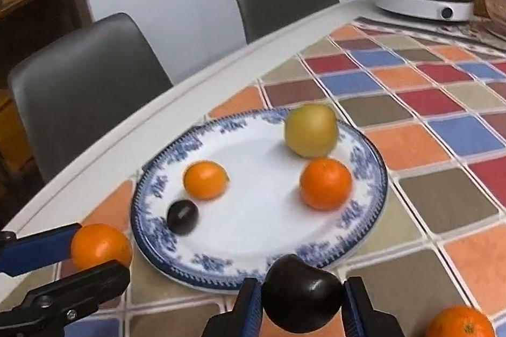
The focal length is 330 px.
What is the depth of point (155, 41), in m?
0.87
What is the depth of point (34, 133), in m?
0.55
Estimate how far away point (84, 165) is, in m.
0.34
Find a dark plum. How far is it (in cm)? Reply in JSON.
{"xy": [302, 301], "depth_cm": 10.9}
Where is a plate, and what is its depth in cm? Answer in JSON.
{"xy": [366, 204], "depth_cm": 24.2}
